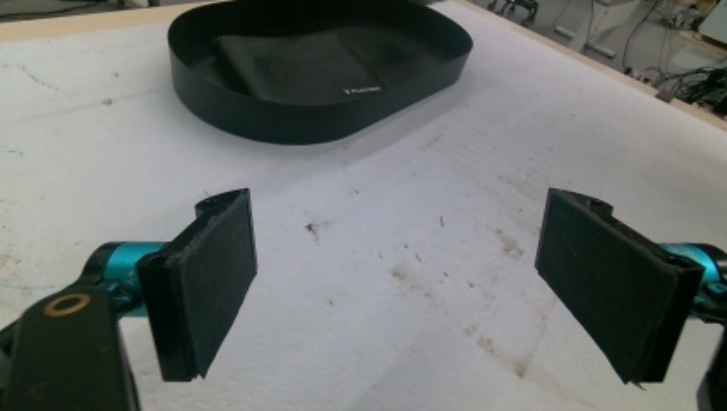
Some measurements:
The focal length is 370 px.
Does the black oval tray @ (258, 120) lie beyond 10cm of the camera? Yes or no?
yes
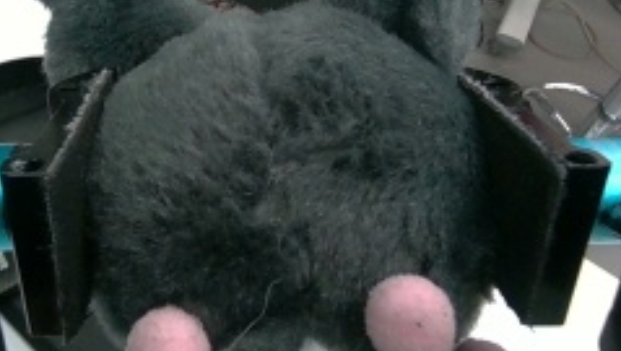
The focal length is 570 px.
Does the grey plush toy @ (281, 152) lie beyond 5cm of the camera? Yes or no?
yes
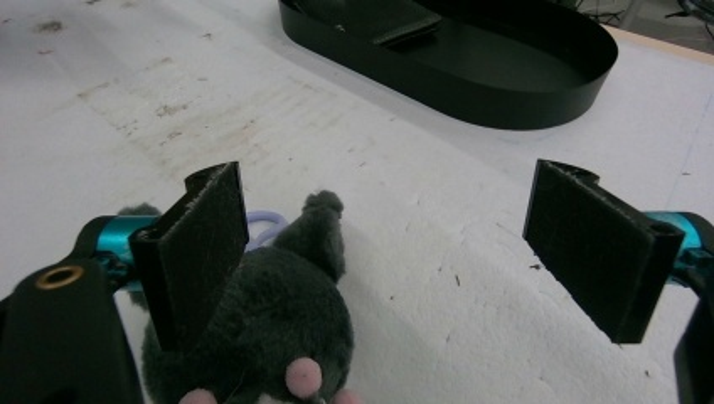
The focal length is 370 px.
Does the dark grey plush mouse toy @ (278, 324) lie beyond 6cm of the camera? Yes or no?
yes
